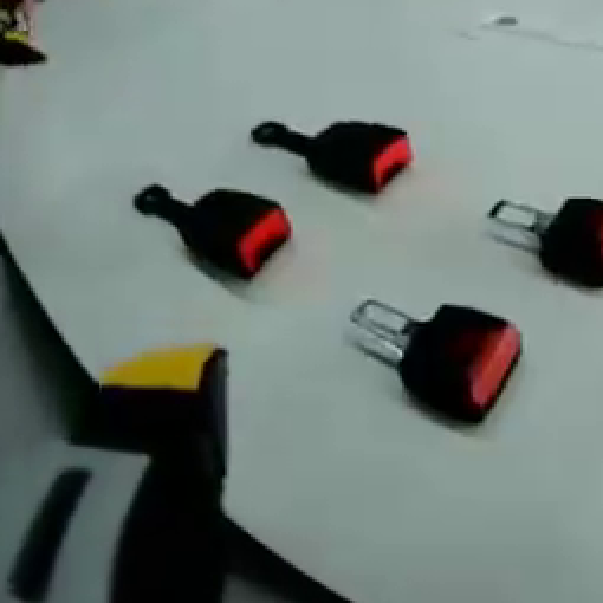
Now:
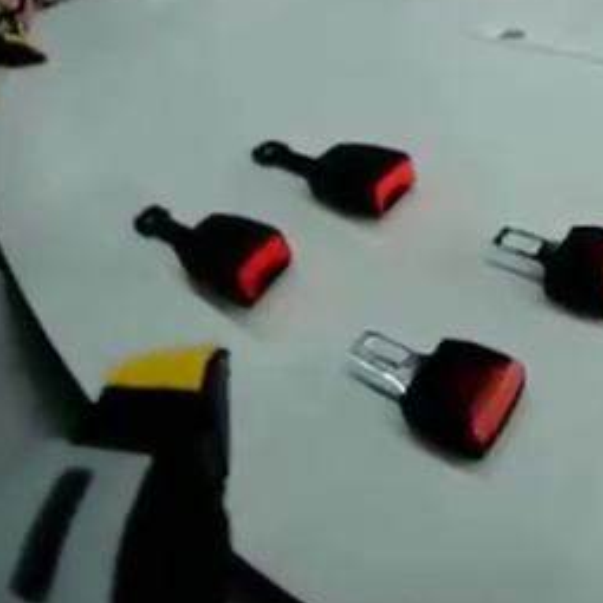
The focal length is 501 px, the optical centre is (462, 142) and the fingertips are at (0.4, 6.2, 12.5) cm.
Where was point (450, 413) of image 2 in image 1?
[449, 377]
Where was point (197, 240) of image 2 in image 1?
[197, 216]
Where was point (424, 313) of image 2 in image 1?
[421, 281]
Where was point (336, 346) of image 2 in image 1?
[336, 315]
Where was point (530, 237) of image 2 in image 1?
[525, 210]
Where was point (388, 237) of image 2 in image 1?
[386, 211]
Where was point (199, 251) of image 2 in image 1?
[199, 227]
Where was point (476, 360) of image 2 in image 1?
[474, 325]
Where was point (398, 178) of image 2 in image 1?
[395, 155]
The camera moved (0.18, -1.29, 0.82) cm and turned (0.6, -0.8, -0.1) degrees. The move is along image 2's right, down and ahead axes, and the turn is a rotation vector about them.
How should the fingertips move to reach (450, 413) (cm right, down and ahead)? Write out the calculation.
Match in image 1: (449, 377)
Lens distortion: too large to triangulate
Depth ≈ 20.1 cm
Right of the camera ≈ -0.5 cm
Down from the camera ≈ 12.1 cm
Offset = (right, down, depth) − fingertips = (-0.5, 12.1, 20.1) − (0.4, 6.2, 12.5) = (-0.9, 5.9, 7.6) cm
Is that point where the fingertips would close? no
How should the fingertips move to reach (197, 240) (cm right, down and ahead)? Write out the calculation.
Match in image 1: (197, 216)
Lens distortion: too large to triangulate
Depth ≈ 29.1 cm
Right of the camera ≈ -17.4 cm
Down from the camera ≈ 6.4 cm
Offset = (right, down, depth) − fingertips = (-17.4, 6.4, 29.1) − (0.4, 6.2, 12.5) = (-17.8, 0.2, 16.6) cm
Is that point where the fingertips would close? no
